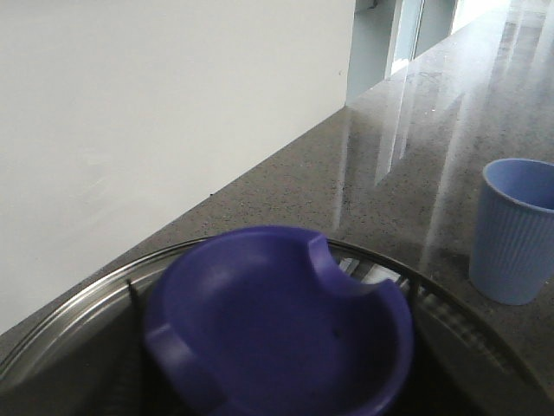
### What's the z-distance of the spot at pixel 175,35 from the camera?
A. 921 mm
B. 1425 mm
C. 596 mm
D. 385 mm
D

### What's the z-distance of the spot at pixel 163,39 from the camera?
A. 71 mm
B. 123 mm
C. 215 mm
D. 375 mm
D

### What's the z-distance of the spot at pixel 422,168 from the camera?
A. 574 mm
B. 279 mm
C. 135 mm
A

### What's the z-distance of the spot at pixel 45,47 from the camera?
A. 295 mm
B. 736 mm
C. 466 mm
A

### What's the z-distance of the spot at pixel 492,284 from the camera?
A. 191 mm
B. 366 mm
B

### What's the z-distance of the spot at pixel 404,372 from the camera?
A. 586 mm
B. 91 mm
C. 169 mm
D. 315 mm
B

